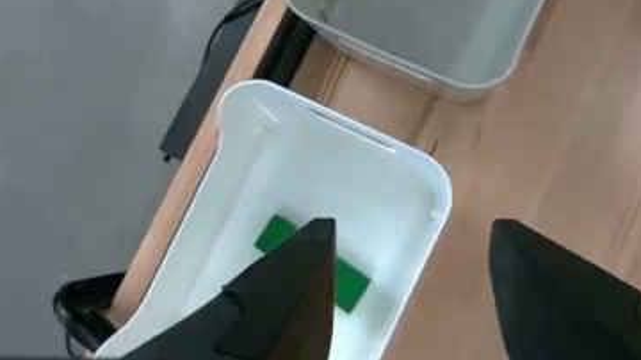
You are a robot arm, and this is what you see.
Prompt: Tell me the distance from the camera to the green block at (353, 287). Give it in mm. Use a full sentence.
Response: The green block at (353, 287) appears at a camera distance of 359 millimeters.

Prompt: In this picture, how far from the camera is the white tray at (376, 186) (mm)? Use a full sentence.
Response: From the viewpoint of this photo, the white tray at (376, 186) is 372 millimeters away.

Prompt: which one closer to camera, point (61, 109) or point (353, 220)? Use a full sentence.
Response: Comparing point (61, 109) with point (353, 220), the nearer to the camera is point (353, 220).

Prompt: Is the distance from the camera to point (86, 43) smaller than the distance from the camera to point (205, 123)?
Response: Nope.

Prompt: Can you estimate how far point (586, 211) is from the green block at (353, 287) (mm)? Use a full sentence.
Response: Going straight from the green block at (353, 287) to point (586, 211) covers 151 millimeters.

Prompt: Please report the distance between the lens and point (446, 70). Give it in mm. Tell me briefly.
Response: Point (446, 70) lies at roughly 367 millimeters from the camera.

